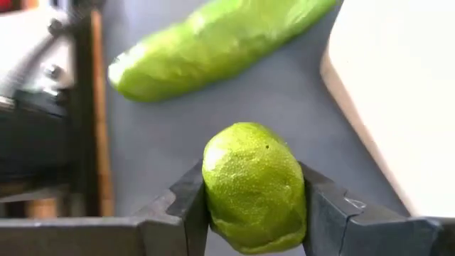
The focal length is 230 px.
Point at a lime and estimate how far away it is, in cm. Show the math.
Location: (252, 170)
Edges: (206, 194), (303, 180)
Apparent span = √((303 − 206)² + (194 − 180)²) = 98 px
Physical span ≈ 3.4 cm
Depth = focal length × physical span / apparent span = 230 × 3.4 / 98 = 8.0 cm
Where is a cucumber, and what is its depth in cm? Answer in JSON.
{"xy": [195, 54], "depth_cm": 12.9}
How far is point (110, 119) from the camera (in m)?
0.156
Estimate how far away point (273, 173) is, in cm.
7.7
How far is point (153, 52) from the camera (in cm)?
12.9
